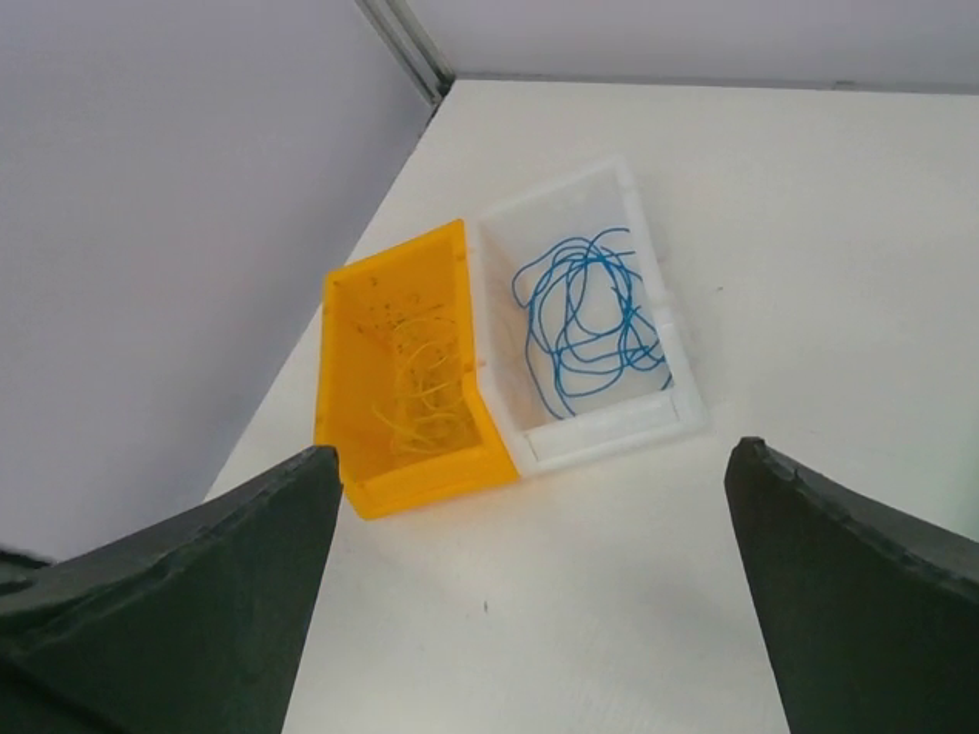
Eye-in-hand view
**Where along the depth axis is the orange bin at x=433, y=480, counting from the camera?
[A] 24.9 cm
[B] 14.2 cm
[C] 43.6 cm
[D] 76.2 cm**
C

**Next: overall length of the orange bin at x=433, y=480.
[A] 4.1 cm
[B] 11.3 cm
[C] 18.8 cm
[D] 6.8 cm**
C

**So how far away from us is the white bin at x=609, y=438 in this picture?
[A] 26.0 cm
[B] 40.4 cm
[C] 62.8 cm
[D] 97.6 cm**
B

